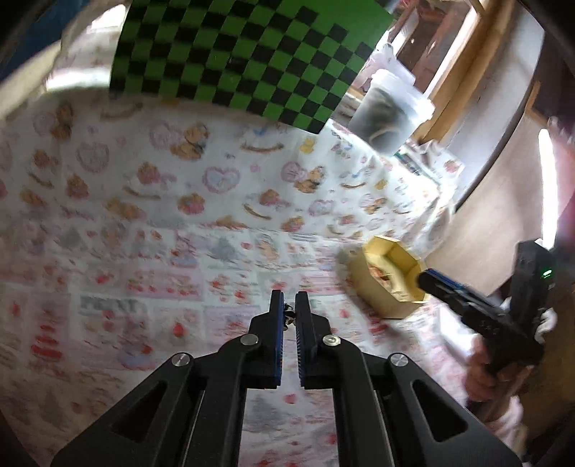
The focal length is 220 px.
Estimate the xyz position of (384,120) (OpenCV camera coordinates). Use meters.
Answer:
(0.122, -0.148, 0.224)

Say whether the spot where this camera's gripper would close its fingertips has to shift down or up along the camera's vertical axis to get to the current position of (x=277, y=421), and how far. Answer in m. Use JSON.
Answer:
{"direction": "down", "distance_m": 0.107}

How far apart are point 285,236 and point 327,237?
0.075 metres

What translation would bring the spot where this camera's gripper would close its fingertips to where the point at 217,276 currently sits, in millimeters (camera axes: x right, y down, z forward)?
(-65, 0, 72)

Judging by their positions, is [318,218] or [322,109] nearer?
[322,109]

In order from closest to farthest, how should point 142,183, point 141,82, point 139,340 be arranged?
1. point 141,82
2. point 139,340
3. point 142,183

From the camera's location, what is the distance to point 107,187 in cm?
15.7

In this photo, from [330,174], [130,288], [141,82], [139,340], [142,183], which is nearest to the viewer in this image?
[141,82]

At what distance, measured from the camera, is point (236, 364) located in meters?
0.066

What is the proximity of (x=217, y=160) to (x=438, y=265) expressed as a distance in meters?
0.501

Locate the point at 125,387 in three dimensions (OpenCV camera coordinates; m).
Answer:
(-0.112, 0.103, 0.096)

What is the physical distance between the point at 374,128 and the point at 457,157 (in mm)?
335

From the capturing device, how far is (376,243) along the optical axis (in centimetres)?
32.7

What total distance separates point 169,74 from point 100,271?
0.547ft

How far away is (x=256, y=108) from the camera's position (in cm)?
13.9

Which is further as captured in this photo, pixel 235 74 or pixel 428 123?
pixel 428 123

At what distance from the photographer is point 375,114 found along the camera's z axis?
0.227 m

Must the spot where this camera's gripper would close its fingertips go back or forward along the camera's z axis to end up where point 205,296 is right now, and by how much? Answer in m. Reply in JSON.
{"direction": "forward", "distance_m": 0.052}

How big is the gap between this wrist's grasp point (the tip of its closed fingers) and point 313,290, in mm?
120

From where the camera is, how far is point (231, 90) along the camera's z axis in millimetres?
122

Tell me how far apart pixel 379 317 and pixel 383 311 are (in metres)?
0.012

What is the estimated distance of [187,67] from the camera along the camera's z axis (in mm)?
98

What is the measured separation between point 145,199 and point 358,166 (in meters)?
0.237

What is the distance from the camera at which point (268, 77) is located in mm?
120

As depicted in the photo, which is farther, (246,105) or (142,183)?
(142,183)

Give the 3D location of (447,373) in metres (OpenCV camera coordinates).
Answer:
(0.258, 0.213, 0.232)

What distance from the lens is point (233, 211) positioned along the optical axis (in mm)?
241
